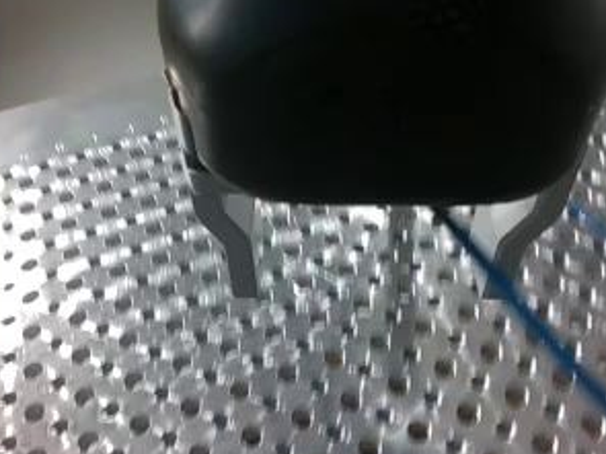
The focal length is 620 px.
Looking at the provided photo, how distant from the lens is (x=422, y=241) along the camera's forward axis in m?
0.291

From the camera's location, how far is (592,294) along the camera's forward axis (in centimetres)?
26.2

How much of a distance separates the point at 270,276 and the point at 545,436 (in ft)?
0.436

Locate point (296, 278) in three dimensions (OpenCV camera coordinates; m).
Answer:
(-0.003, 0.024, 0.284)

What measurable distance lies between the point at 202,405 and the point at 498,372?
118 millimetres

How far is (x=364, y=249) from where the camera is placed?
11.46 inches

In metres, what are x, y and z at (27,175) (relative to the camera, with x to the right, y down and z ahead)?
(-0.150, -0.028, 0.350)

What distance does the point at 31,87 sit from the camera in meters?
1.587

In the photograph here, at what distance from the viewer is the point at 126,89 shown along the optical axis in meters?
0.394

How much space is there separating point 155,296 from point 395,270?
110 millimetres

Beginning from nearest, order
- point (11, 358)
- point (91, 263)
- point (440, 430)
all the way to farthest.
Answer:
point (440, 430) < point (11, 358) < point (91, 263)

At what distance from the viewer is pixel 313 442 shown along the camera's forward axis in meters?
0.233

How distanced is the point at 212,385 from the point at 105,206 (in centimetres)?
12.4

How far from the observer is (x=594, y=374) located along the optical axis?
0.782 feet

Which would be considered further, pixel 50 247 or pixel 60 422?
pixel 50 247

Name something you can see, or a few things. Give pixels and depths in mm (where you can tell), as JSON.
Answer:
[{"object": "cable", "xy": [551, 339]}, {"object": "thin upright post", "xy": [403, 253], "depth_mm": 287}]

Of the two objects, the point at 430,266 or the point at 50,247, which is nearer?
the point at 430,266

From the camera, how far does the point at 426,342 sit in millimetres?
255
